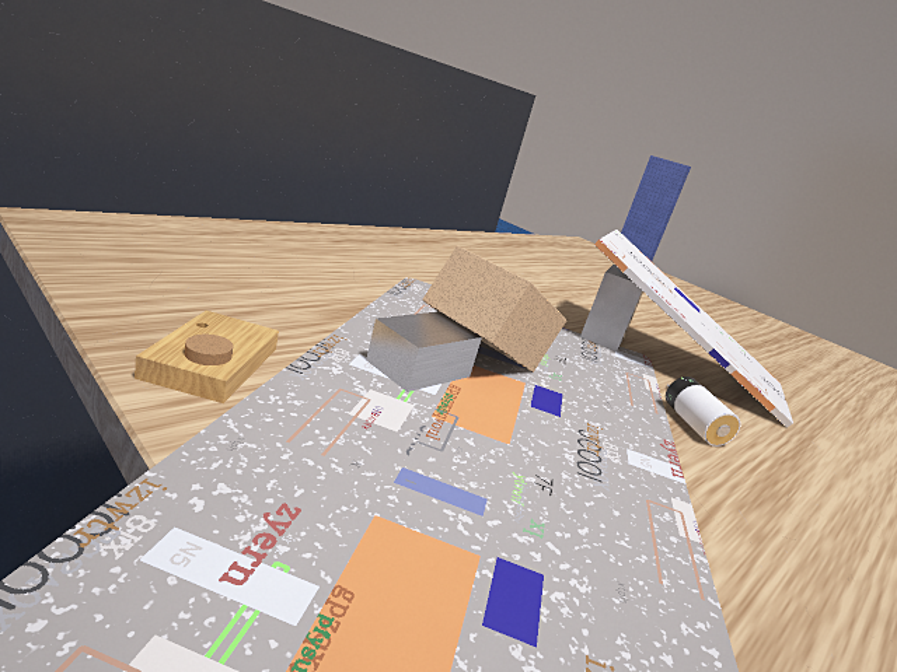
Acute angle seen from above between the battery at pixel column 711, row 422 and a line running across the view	79 deg
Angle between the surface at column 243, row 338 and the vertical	90 deg
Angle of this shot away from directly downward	68 deg
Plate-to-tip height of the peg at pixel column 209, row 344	0.6 cm
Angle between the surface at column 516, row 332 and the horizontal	90 deg
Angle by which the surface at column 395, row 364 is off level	90 deg
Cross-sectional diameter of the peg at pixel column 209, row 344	2.3 cm
